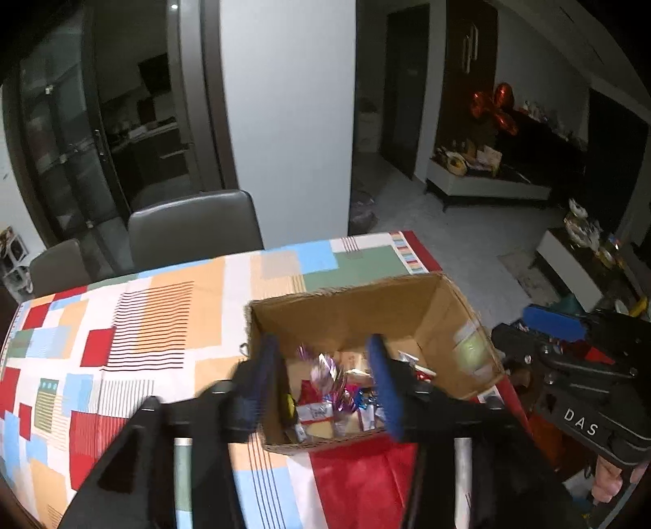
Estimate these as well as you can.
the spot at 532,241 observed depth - 1.83m.
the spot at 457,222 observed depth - 1.98m.
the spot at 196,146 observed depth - 1.14m.
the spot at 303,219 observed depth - 1.42m.
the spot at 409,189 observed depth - 2.38m.
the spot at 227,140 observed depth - 0.99m.
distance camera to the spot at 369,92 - 2.69m.
